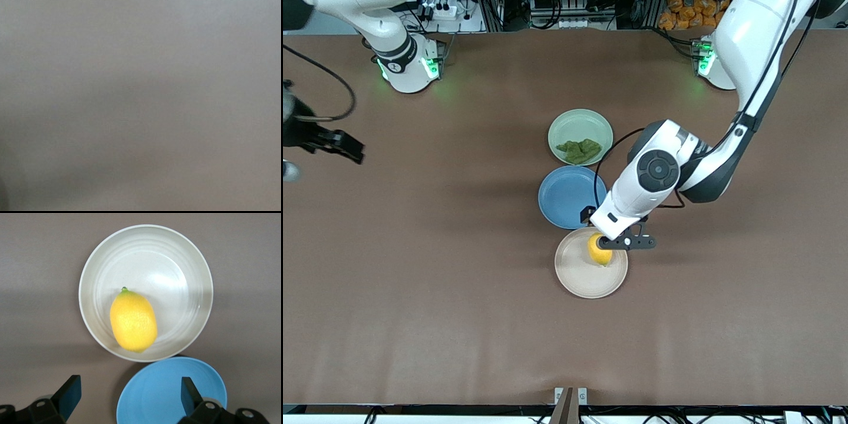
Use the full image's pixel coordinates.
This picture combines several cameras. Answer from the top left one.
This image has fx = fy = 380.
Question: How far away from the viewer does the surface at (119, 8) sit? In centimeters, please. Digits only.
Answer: 53.5

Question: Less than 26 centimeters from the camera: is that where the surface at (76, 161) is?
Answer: no

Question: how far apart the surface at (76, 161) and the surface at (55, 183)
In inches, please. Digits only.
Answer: 2.0

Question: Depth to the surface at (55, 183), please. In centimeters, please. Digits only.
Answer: 60.3

